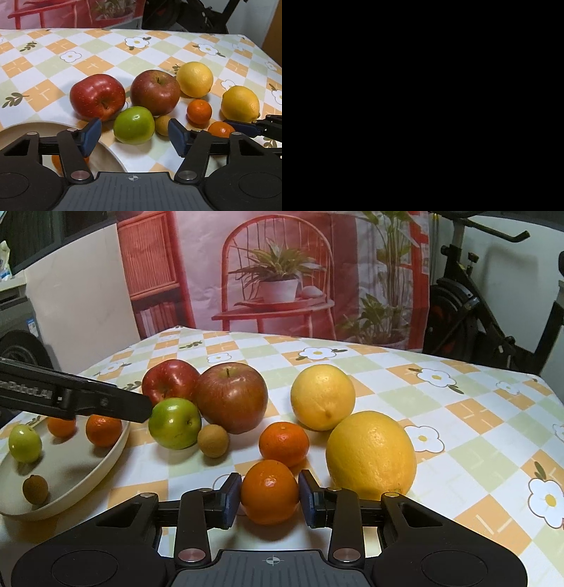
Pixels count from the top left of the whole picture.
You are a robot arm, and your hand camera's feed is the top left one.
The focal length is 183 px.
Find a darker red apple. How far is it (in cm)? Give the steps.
Location: (156, 92)
Endpoints: (133, 80), (177, 103)
Apparent size = sqrt((177 - 133)^2 + (103 - 80)^2) = 50 px
Actual size ≈ 6.4 cm
Distance from the camera = focal length * actual size / apparent size = 183 * 6.4 / 50 = 23.4 cm
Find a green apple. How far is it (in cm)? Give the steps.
Location: (134, 125)
Endpoints: (113, 125), (154, 125)
Apparent size = 154 - 113 = 41 px
Actual size ≈ 4.7 cm
Distance from the camera = focal length * actual size / apparent size = 183 * 4.7 / 41 = 21.0 cm
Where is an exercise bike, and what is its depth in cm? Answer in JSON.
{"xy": [198, 7], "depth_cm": 101.1}
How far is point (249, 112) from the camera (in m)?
0.217
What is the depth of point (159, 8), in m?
1.328
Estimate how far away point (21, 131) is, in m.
0.182
